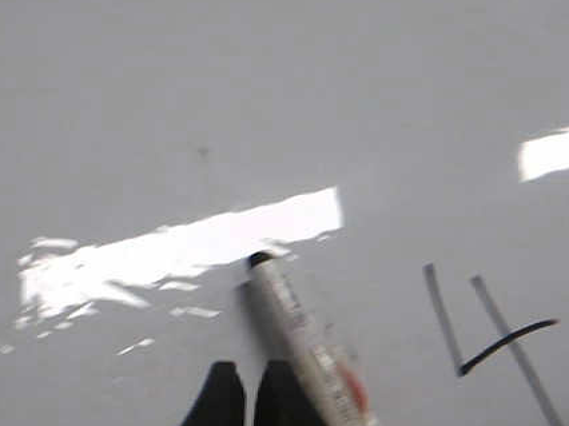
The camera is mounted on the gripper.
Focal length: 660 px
Between pixel (426,418) and pixel (34,10), the one closer to the camera is pixel (426,418).
